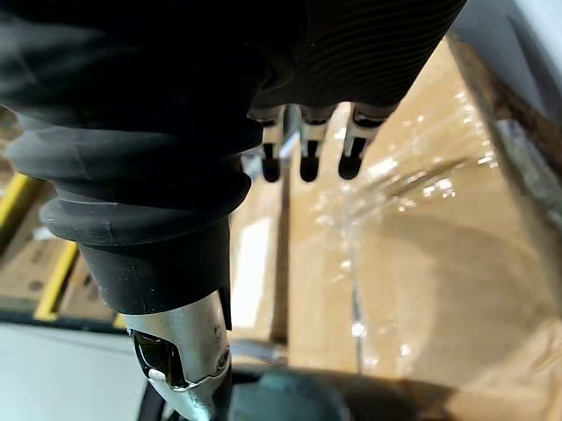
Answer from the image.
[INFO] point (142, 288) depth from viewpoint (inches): 2.7
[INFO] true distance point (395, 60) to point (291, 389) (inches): 6.8
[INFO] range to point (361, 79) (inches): 3.2
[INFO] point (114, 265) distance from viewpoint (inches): 2.5
